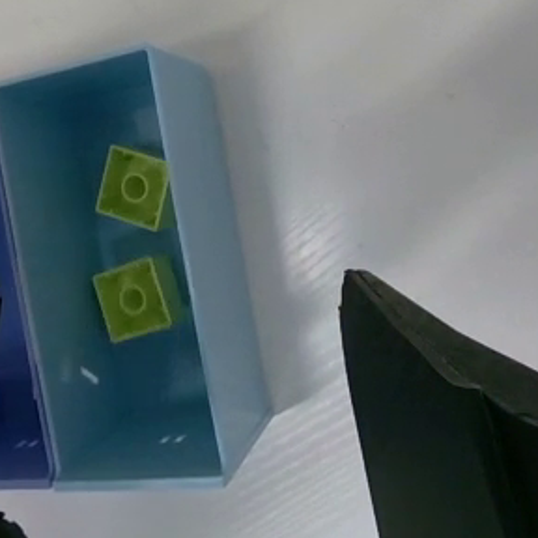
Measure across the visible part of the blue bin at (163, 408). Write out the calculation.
True size ≈ 9.7 cm
Edge pixels: (23, 294), (242, 255)
Apparent size = √((242 - 23)² + (294 - 255)²) = 222 px
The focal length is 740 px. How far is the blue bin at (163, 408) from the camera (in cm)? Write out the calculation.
Depth = focal length · true size / apparent size = 740 · 9.7 / 222 = 32.3 cm
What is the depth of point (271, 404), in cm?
33.7
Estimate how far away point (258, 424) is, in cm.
31.8
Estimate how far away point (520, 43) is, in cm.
29.5
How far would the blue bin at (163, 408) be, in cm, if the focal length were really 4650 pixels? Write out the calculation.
Depth = focal length · true size / apparent size = 4650 · 9.7 / 222 = 203.2 cm
